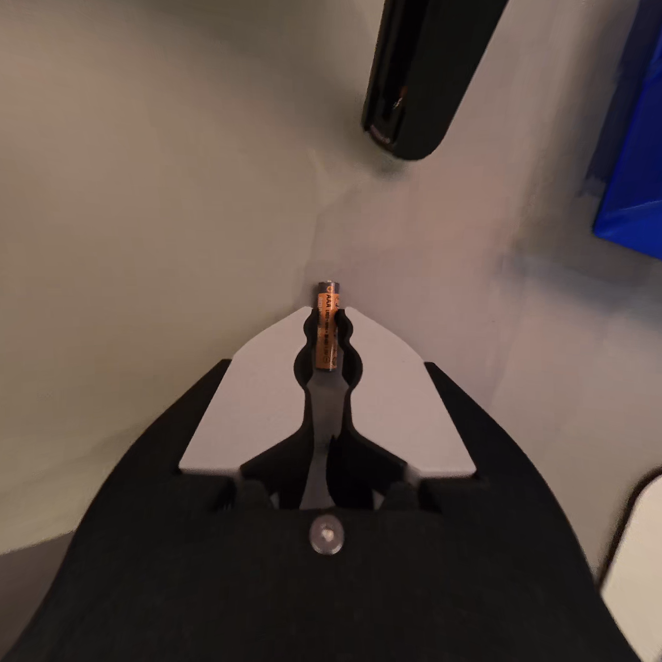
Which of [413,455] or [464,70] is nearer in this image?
[413,455]

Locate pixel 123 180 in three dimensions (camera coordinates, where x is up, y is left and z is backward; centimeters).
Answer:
(7.1, 9.9, -13.8)

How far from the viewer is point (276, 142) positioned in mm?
143

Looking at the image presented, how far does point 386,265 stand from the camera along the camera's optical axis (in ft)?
0.487

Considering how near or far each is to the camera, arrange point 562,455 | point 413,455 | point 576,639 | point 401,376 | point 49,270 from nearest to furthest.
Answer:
point 576,639, point 413,455, point 401,376, point 49,270, point 562,455

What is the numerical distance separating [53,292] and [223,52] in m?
0.141

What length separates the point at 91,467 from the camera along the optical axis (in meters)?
0.139

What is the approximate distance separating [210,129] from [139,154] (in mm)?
36

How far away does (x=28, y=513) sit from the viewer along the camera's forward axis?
13.7cm

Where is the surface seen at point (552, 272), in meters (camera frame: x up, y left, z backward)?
(0.030, -0.116, -0.154)

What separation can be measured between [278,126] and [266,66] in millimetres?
29

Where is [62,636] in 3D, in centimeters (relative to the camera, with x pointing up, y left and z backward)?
(-4.3, 3.8, -4.1)

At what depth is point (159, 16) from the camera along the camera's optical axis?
5.43 inches

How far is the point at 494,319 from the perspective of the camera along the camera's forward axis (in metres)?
0.153

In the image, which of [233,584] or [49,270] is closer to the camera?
[233,584]

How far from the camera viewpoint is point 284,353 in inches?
3.83

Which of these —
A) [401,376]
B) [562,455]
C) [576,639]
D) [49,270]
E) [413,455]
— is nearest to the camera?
[576,639]

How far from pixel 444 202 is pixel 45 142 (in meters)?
0.193

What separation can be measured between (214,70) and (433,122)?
108mm

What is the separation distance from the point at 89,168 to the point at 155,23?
0.075 metres

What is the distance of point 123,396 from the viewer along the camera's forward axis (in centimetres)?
14.0

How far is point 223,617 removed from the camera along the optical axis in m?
0.040

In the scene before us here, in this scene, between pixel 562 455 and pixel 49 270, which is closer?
pixel 49 270
